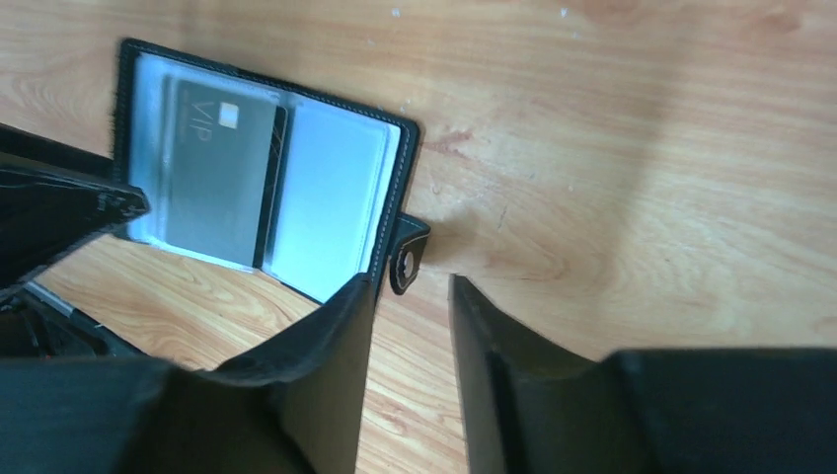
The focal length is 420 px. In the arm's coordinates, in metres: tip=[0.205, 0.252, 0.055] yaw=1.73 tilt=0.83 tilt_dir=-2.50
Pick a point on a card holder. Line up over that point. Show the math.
Card holder: at (268, 165)
Where the gripper would land: (447, 259)
Gap right in the picture ≈ -0.088 m
Gap up in the picture ≈ 0.043 m
Picture right, in the arm's axes = (cos(yaw), sin(yaw)) = (cos(1.73), sin(1.73)) = (-0.159, 0.987)
Picture up, in the arm's axes = (-sin(yaw), cos(yaw)) = (-0.987, -0.159)
Move = gap right × picture right + gap up × picture up = -0.088 × (-0.159, 0.987) + 0.043 × (-0.987, -0.159) = (-0.028, -0.094) m
Target = tip + move = (0.205, 0.252) + (-0.028, -0.094) = (0.177, 0.158) m
Length of the move = √((-0.028)² + (-0.094)²) = 0.098 m
Lined up before the move (within 0.02 m)? 0.098 ≥ 0.02, so no
